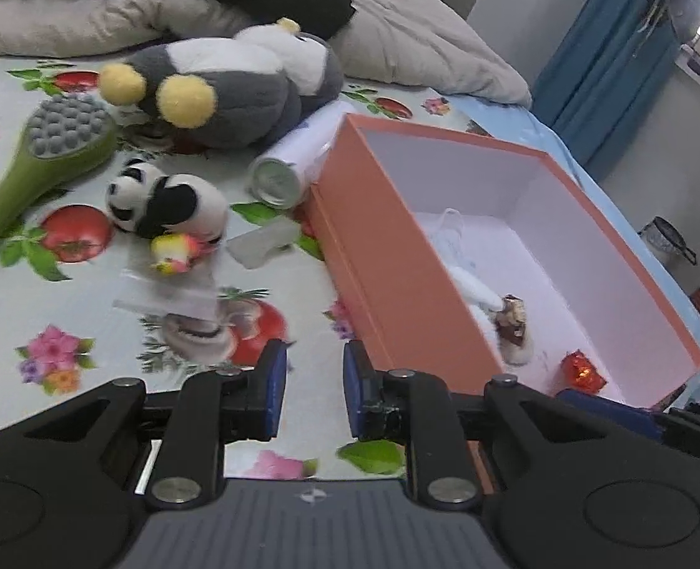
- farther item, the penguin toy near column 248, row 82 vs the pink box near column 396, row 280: the penguin toy
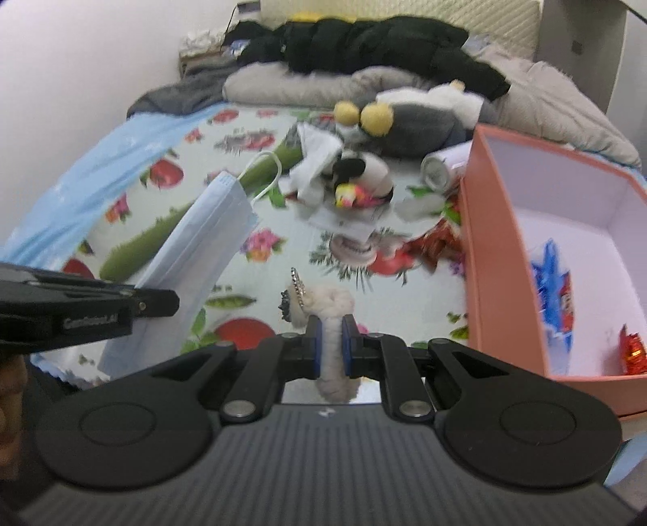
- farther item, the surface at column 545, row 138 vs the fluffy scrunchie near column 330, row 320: the surface at column 545, row 138
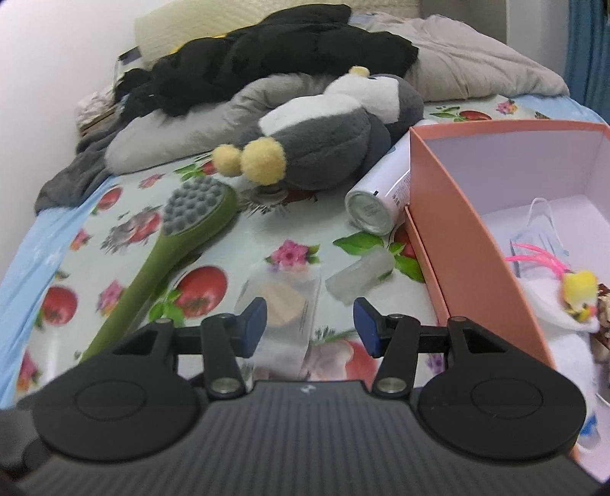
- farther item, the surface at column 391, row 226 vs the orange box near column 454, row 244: the surface at column 391, row 226
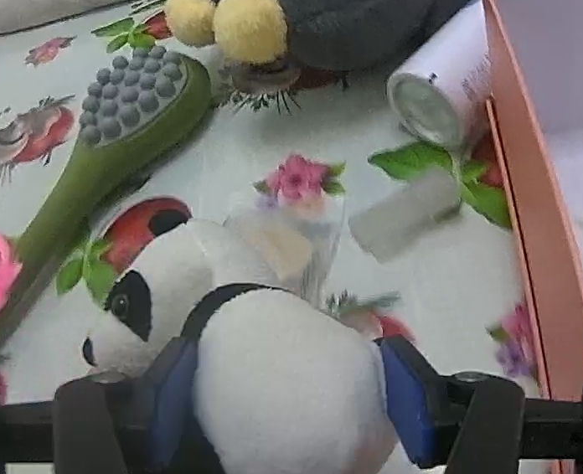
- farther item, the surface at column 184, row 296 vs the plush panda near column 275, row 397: the surface at column 184, row 296
